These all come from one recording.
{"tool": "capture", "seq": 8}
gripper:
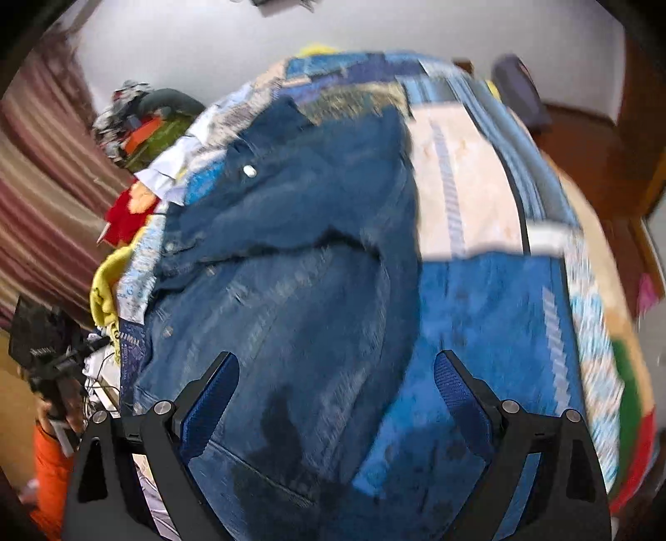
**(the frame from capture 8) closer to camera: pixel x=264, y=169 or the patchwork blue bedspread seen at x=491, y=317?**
patchwork blue bedspread seen at x=491, y=317

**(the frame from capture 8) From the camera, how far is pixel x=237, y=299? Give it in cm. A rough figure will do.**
23

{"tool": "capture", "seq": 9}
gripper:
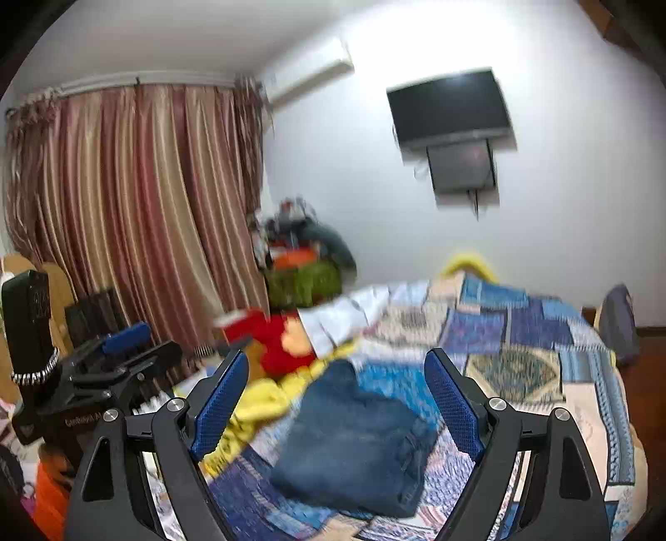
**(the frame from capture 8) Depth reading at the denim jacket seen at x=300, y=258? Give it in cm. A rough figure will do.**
23

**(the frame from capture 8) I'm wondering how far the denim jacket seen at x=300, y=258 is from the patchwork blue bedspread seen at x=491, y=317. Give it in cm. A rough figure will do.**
17

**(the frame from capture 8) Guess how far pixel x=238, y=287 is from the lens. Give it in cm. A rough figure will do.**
25

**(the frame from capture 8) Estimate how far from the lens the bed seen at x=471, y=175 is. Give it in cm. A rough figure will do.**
22

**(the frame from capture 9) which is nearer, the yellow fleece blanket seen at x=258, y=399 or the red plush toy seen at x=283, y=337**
yellow fleece blanket

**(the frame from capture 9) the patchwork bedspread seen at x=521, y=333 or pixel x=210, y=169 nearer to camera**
patchwork bedspread seen at x=521, y=333

